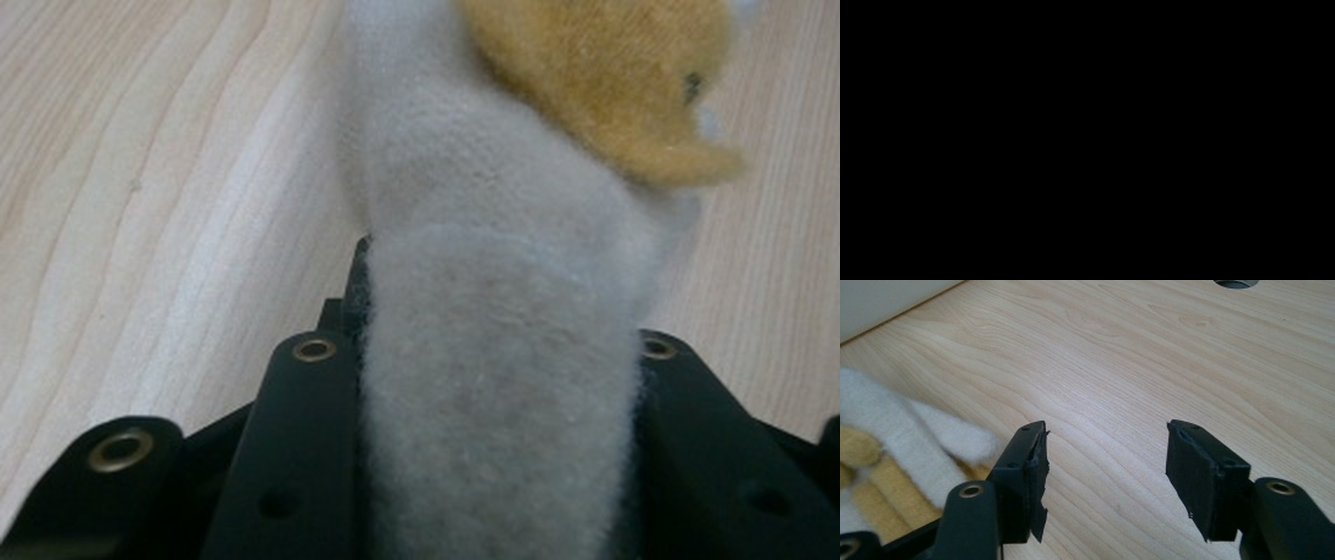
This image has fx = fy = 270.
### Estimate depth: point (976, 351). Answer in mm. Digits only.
281

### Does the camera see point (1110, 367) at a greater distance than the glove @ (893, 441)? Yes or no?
Yes

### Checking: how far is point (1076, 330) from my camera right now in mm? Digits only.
284

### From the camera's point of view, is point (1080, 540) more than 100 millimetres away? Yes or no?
Yes

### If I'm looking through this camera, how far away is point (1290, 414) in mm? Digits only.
203

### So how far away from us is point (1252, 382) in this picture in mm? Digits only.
224

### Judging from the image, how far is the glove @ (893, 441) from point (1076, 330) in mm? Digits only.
196

